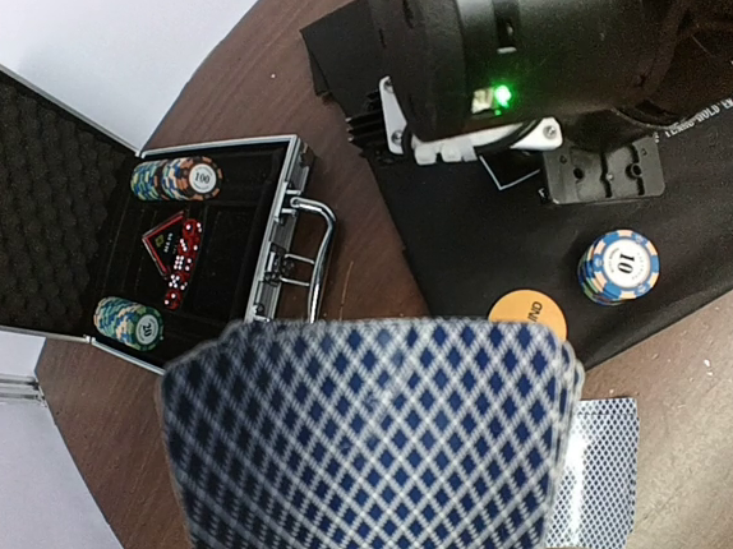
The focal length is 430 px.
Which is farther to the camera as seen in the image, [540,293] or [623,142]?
[540,293]

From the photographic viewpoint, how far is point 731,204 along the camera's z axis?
20.8 centimetres

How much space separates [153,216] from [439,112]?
402mm

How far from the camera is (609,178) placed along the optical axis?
170 millimetres

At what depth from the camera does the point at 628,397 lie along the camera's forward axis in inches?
8.35

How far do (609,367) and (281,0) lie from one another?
1.644 ft

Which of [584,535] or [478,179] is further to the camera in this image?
[478,179]

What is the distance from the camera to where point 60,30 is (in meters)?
0.317

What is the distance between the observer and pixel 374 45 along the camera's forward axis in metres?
0.339

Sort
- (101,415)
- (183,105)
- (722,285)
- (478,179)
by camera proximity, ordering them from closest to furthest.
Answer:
(722,285), (478,179), (101,415), (183,105)

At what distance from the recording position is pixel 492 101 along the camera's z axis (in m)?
0.078

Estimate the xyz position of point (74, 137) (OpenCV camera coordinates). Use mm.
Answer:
(-278, -133, 332)

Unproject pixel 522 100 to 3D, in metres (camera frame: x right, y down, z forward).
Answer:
(0.031, -0.036, 0.078)

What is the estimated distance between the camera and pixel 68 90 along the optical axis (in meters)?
0.361

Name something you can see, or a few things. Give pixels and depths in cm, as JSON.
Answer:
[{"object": "open metal case", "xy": [157, 248], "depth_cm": 38.5}]

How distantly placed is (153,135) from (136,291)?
199mm

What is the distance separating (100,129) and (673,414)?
516 millimetres

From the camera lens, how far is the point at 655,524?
7.35 inches
